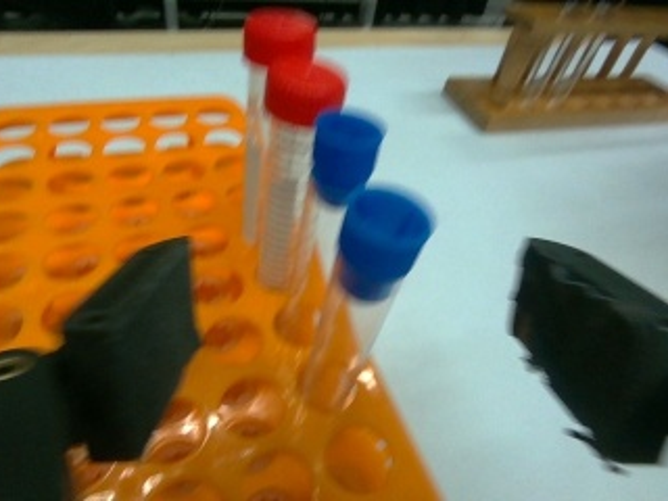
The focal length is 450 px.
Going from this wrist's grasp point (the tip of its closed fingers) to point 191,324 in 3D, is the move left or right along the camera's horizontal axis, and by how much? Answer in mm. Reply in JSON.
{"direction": "left", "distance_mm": 32}

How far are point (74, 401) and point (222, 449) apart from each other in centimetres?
6.0

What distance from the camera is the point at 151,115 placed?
0.730ft

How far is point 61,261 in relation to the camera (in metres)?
0.151

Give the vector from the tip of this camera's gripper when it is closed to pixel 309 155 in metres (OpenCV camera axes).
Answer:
(-0.011, -0.033, 0.006)

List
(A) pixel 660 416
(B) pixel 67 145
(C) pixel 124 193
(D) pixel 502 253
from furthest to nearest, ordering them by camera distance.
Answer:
(D) pixel 502 253
(B) pixel 67 145
(C) pixel 124 193
(A) pixel 660 416

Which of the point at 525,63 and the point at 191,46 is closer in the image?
the point at 525,63

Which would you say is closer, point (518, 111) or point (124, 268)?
point (124, 268)

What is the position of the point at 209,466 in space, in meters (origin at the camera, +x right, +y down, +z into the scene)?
(-0.031, 0.055, 0.112)

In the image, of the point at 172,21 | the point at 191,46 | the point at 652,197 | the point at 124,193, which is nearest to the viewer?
the point at 124,193

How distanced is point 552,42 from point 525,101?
0.157 ft

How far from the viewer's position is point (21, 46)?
38.7cm

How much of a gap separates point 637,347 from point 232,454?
94 millimetres

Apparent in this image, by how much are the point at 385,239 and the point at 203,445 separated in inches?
3.05

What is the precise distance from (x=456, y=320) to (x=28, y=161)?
205mm

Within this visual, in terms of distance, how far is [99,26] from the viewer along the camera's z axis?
1.484 meters

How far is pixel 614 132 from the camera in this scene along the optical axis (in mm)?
403

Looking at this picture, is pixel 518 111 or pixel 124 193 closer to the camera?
pixel 124 193

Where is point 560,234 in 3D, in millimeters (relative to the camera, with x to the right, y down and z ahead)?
(140, -10, 287)

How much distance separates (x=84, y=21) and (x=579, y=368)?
187.7 centimetres

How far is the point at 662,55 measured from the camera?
57.3 cm

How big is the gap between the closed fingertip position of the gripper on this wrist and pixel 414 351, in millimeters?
106

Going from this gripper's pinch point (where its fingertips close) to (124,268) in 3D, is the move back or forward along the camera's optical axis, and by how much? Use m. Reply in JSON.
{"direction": "back", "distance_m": 0.035}

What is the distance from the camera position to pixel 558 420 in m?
0.194

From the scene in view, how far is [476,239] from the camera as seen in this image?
0.886ft

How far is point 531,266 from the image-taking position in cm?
9.0

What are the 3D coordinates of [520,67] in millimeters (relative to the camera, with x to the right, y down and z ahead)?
(139, -136, 343)
